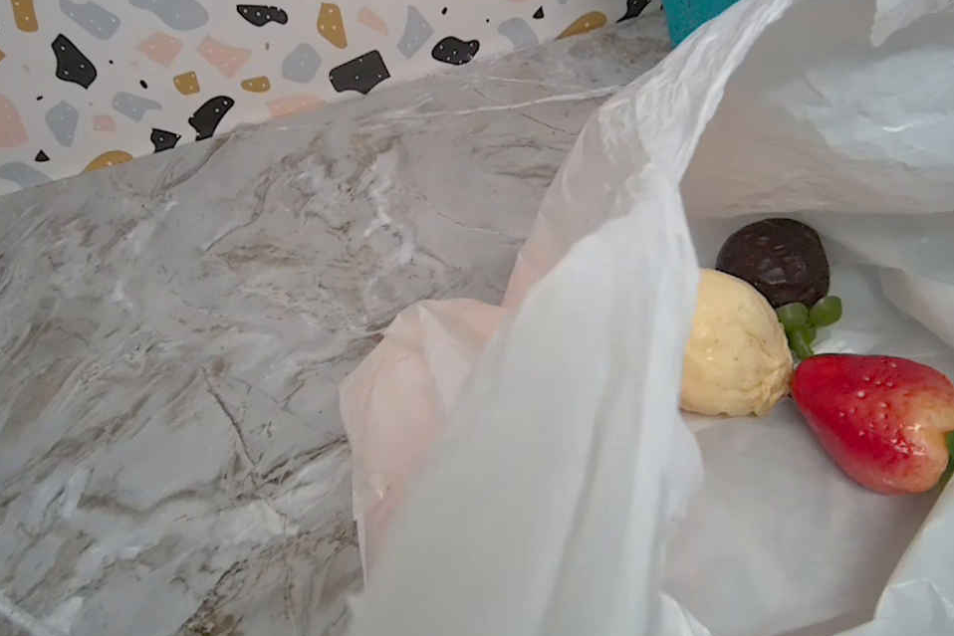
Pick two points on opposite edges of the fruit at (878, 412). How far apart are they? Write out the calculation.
True size ≈ 5.7 cm
Opposite edges: (840, 468), (914, 361)
Size in the image = sqrt((914 - 840)^2 + (468 - 361)^2) = 130 px
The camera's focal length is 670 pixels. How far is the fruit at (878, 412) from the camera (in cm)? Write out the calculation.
Distance from the camera = focal length * true size / size in the image = 670 * 5.7 / 130 = 29.4 cm
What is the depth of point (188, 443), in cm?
39.8
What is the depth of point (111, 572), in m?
0.349
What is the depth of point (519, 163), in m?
0.537
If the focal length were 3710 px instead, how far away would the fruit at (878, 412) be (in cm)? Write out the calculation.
Distance from the camera = focal length * true size / size in the image = 3710 * 5.7 / 130 = 162.7 cm
